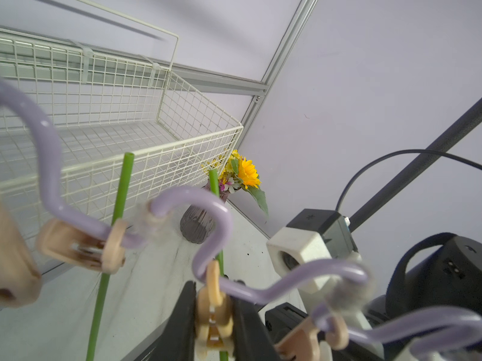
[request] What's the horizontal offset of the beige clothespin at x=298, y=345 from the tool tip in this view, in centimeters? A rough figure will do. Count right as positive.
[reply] 5
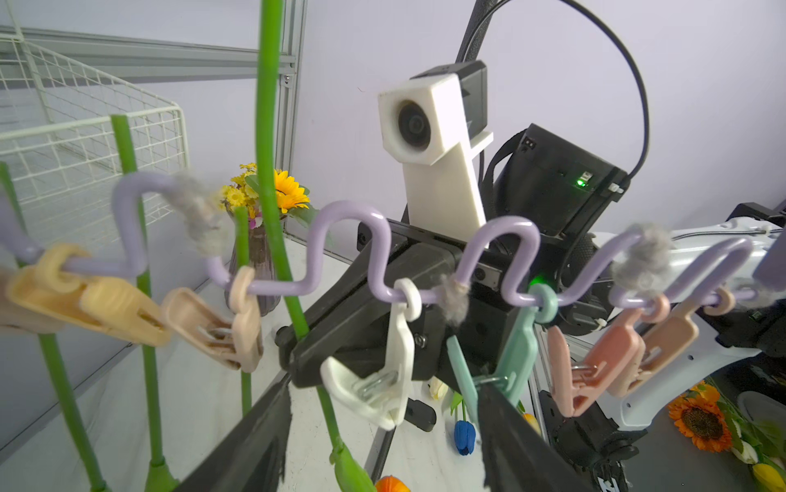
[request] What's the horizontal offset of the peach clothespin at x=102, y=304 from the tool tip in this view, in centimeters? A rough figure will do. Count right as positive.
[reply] -9
